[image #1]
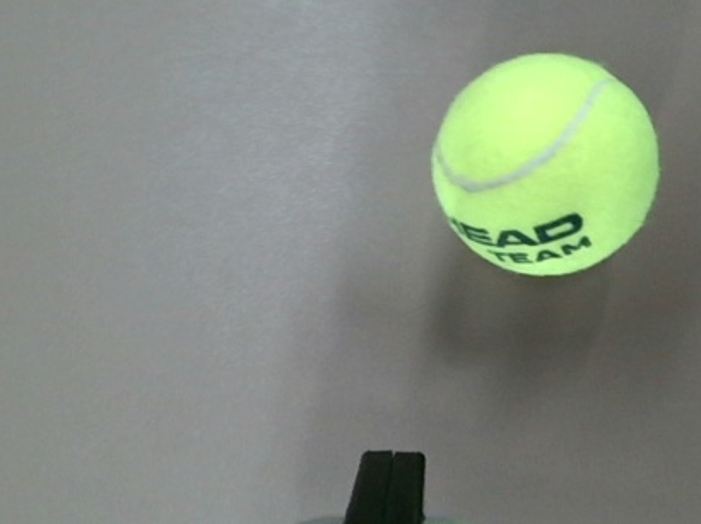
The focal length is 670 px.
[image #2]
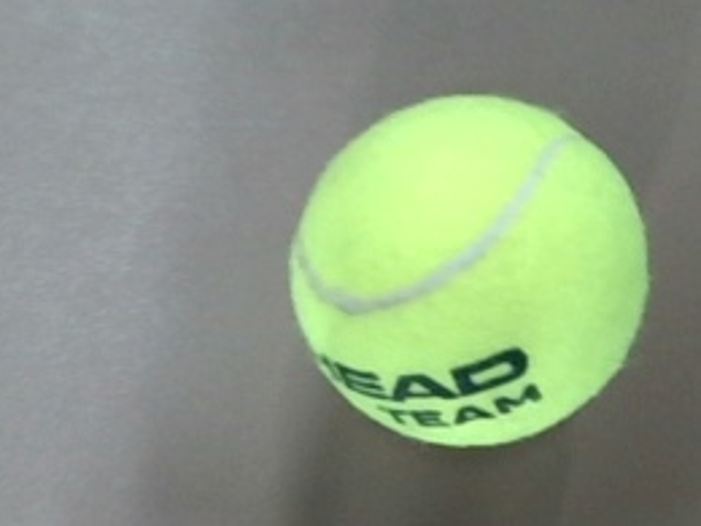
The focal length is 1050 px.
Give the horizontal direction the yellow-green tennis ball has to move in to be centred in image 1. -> left
